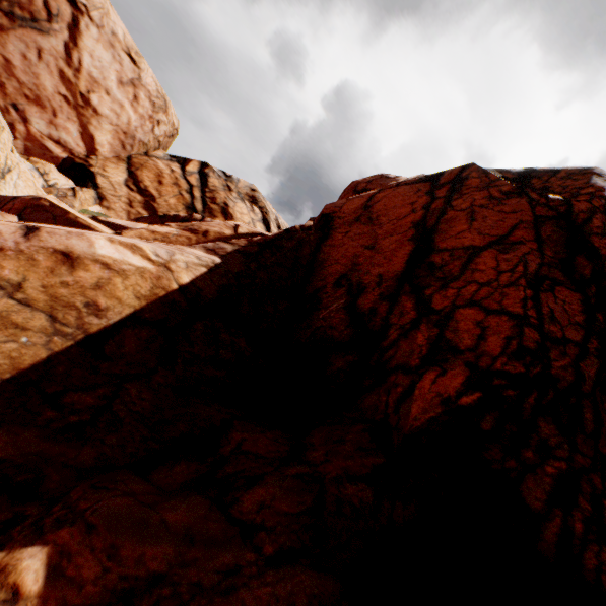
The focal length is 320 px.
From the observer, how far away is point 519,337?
714 cm

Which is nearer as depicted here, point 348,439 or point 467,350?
point 348,439

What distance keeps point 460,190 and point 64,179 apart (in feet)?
90.9

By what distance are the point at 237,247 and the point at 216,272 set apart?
7.25 feet

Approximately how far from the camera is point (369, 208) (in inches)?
524

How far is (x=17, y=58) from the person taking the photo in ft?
79.7

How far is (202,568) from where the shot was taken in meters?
3.97

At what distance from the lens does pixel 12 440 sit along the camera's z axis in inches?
202

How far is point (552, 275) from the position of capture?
8552mm

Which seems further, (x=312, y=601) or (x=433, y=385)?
(x=433, y=385)

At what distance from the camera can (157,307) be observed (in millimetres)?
7825

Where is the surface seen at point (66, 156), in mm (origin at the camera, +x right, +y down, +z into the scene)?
(-20862, -12892, 28330)

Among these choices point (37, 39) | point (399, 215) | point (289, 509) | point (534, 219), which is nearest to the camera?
point (289, 509)

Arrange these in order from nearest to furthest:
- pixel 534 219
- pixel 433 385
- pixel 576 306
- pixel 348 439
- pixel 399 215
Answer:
pixel 348 439, pixel 433 385, pixel 576 306, pixel 534 219, pixel 399 215

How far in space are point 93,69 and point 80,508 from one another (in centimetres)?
3656

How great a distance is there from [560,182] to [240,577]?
14.7 m

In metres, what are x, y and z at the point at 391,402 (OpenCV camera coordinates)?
(2.07, 2.34, 7.65)

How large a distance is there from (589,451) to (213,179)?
37637mm

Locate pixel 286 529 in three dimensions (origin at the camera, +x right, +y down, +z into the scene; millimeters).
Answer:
(-239, 3279, 4668)

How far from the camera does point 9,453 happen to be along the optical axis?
500cm

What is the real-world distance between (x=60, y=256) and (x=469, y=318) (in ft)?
30.6

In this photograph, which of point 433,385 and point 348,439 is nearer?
point 348,439

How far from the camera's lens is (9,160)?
19.2 m
